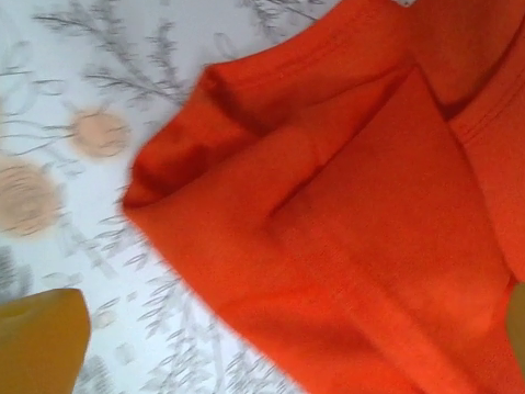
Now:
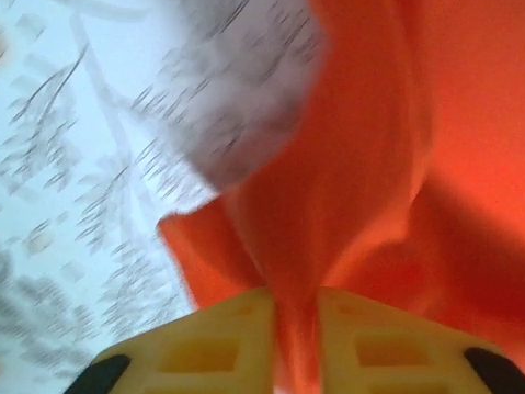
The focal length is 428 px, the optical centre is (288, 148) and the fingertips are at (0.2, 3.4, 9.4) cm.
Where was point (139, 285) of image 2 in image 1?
[184, 376]
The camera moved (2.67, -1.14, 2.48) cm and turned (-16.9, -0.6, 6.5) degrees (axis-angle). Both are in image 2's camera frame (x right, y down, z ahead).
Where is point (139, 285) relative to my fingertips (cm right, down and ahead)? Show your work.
In image 1: (184, 376)
Lens distortion: small
With the camera's turn undone = (184, 376) rotated by (16.9, 0.6, -6.5) degrees = (216, 241)
Shift in x = 216 - 139 = 77 px
Pixels from centre = 216 - 288 = -72 px
Depth = (focal length · move right - pixels from centre · move ahead) / shift = (428 · 2.67 - (-72) · 2.48) / 77 = (1142.76 - (-178.56)) / 77 = 1321.32 / 77 = 17.2 cm
Right of the camera = (x - centre x) · depth / focal length = (139 - 288) · 17.2 / 428 = -6.0 cm
Down from the camera = (y - centre y) · depth / focal length = (285 - 148) · 17.2 / 428 = 5.5 cm
Offset = (right, down, depth) - fingertips = (-6.0, 5.5, 17.2) - (0.2, 3.4, 9.4) = (-6.2, 2.1, 7.8) cm
Is that point where the fingertips would close? no
